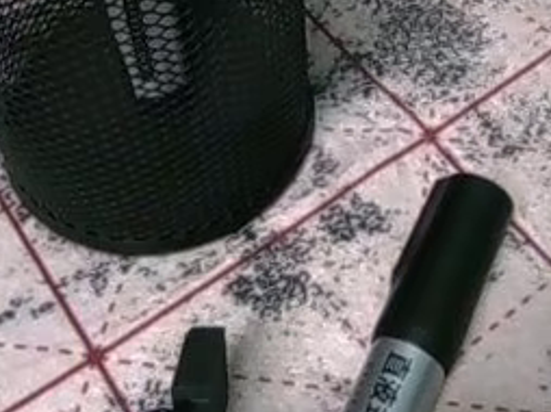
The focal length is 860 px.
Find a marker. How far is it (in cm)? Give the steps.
Position in the image: (463, 224)
Edges: (369, 350), (444, 379)
Span in the image = √((444 − 369)² + (379 − 350)²) = 80 px
Real span ≈ 1.7 cm
Depth = focal length × real span / span in the image = 860 × 1.7 / 80 = 18.3 cm
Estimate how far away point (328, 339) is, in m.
0.200
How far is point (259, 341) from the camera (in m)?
0.200
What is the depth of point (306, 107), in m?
0.228
